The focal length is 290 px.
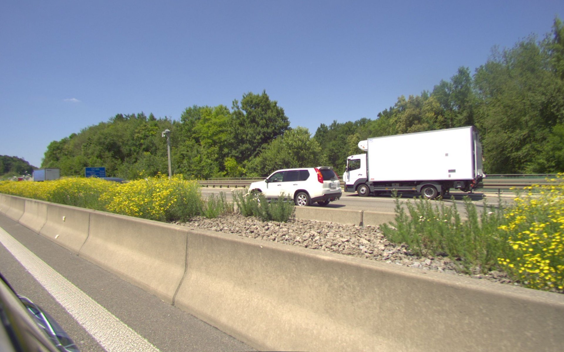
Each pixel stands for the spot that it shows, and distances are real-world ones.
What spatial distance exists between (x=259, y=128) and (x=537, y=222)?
33847mm

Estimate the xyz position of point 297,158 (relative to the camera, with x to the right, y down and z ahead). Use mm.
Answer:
(2053, -1707, 30423)

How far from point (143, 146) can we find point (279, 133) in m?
45.6

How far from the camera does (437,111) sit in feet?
183

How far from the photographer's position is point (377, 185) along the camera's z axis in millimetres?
10619

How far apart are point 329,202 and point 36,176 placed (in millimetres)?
79669

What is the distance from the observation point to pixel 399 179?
15.9 metres

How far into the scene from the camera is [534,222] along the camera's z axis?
2.58 meters

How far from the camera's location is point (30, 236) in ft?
25.7

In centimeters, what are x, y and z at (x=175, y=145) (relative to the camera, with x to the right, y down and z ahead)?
(-2384, -670, 6868)

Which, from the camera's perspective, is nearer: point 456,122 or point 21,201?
point 21,201

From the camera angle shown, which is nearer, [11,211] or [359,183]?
[359,183]

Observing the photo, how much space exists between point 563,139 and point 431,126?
2720cm

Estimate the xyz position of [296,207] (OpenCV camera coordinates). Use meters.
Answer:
(0.34, 0.56, 5.13)

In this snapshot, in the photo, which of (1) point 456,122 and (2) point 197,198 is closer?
(2) point 197,198

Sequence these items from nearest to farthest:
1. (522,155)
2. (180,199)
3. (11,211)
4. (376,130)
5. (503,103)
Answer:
1. (180,199)
2. (11,211)
3. (522,155)
4. (503,103)
5. (376,130)

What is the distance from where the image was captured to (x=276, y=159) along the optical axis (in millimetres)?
30455

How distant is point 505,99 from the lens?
32.8 metres

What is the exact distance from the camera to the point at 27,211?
9822 millimetres

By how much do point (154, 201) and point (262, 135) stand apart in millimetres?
30865

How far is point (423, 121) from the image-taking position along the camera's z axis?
2151 inches

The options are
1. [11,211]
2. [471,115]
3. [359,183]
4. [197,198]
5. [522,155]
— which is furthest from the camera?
[471,115]

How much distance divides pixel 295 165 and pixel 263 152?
8.08 m
